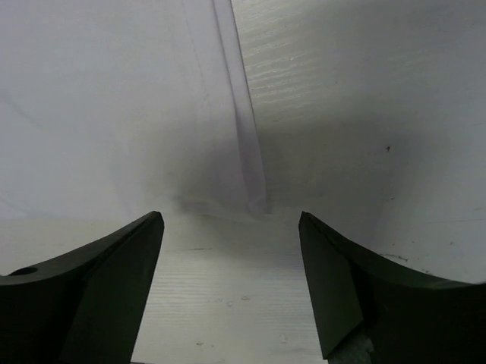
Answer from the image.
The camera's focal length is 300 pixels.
L/R of the white fabric at pixel column 127, row 120 w.r.t. gripper = left
the white fabric at pixel column 127, row 120 forward offset from fingertips along the gripper's axis (m) = 0.04
